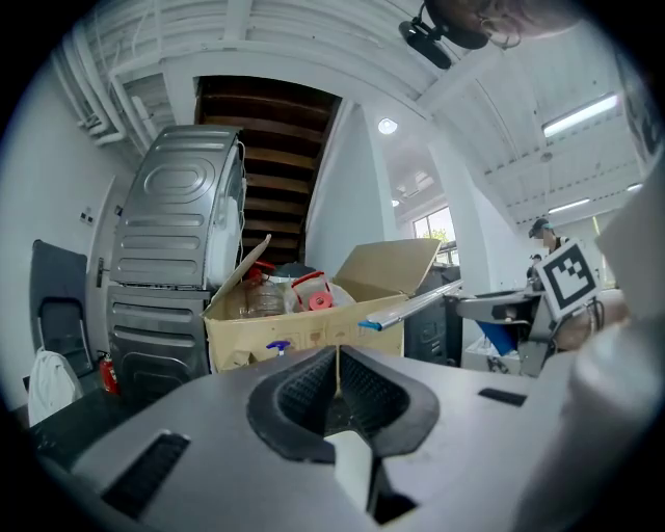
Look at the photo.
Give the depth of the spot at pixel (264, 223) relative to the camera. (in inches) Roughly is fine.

73

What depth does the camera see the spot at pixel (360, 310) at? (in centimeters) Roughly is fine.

38

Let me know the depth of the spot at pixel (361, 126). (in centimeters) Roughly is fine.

97

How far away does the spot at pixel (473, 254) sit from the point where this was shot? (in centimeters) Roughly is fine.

99

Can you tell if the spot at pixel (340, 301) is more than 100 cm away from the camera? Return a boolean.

False

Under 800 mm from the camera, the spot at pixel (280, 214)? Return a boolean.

False

